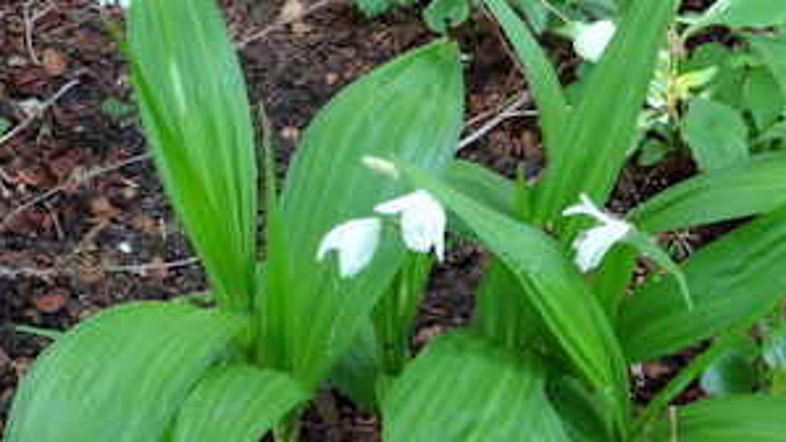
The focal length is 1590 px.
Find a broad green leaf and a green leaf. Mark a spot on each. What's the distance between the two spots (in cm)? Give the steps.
Broad green leaf: at (198, 122), depth ≈ 97.0 cm
Green leaf: at (353, 193), depth ≈ 94.3 cm
Offset across the image ≈ 10.5 cm
Depth offset = 97.0 − 94.3 = 2.7 cm
Total distance = √(offset across the image² + depth offset²) = √(10.5² + 2.7²) = 10.8 cm
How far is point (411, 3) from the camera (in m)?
1.328
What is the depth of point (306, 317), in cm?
91.9
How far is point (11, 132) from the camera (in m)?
1.252
